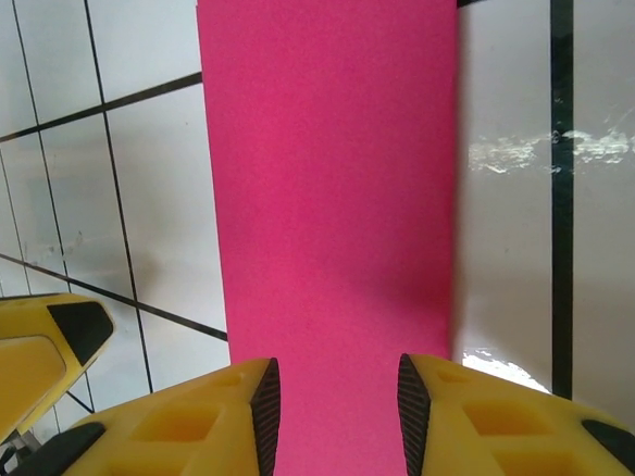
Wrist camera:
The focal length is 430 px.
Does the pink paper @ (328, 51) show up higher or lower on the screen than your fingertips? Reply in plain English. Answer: In the 2D image, the pink paper @ (328, 51) appears higher than the fingertips.
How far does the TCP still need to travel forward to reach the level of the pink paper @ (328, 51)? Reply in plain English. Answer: It's 54 mm.
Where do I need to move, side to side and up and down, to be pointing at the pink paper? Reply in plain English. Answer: Translate 3 mm to the left and 61 mm up.
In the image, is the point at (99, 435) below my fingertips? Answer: Yes.
